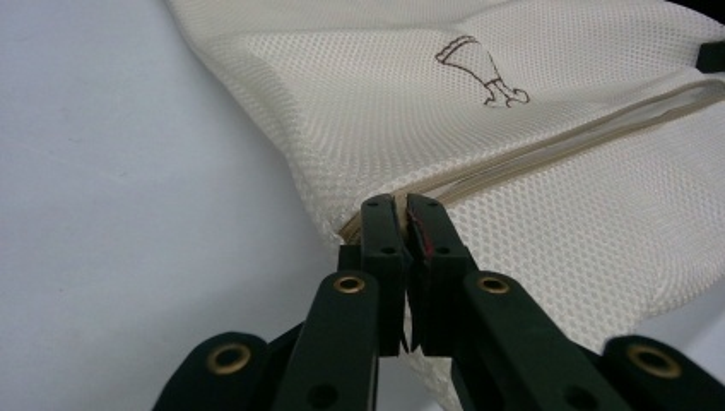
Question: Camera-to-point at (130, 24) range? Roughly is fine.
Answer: 25 cm

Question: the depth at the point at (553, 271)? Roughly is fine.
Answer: 17 cm

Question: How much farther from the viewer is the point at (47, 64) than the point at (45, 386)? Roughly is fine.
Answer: 8 cm

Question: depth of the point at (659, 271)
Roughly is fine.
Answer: 19 cm

